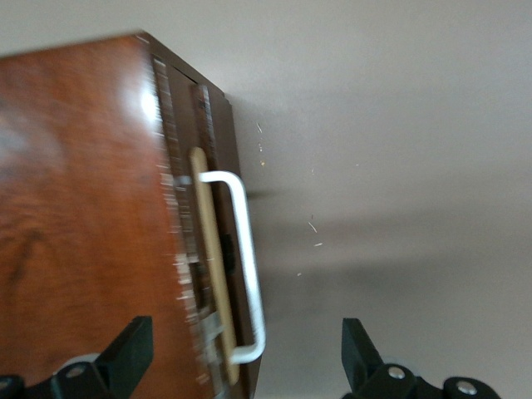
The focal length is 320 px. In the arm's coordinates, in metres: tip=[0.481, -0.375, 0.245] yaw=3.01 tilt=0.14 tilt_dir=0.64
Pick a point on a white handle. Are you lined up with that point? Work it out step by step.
White handle: at (243, 353)
Where the gripper would land: (280, 215)
Error right in the image: about -0.022 m
Error up in the image: about -0.081 m
Image right, in the arm's axes = (cos(yaw), sin(yaw)) = (cos(3.01), sin(3.01)) = (-0.991, 0.131)
Image up, in the arm's axes = (-sin(yaw), cos(yaw)) = (-0.131, -0.991)
Move = error right * image right + error up * image up = -0.022 * (-0.991, 0.131) + (-0.081) * (-0.131, -0.991) = (0.032, 0.077) m
Goal = tip + move = (0.481, -0.375) + (0.032, 0.077) = (0.513, -0.298) m
Length of the move = sqrt(0.032^2 + 0.077^2) = 0.083 m
Lined up (within 0.02 m)? 0.083 >= 0.02, so no
